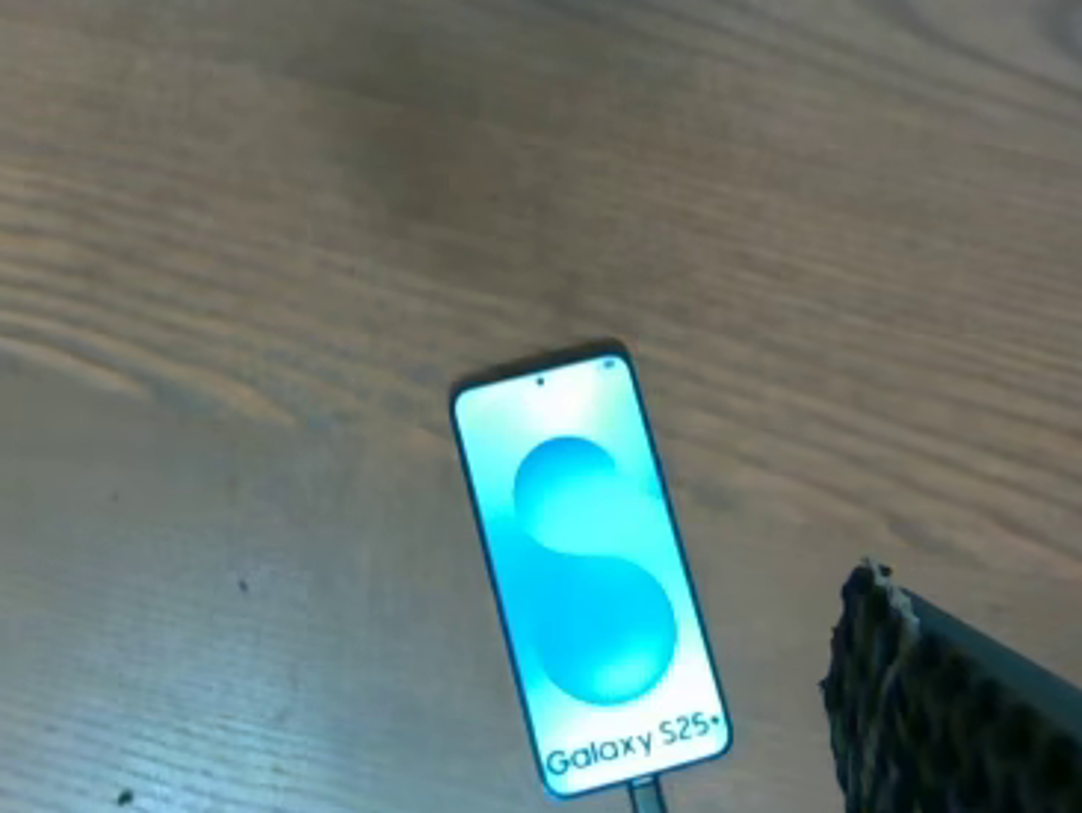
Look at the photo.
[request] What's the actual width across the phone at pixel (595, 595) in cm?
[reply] 7
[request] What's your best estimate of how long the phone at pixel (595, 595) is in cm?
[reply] 16
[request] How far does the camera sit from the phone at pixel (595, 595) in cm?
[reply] 37
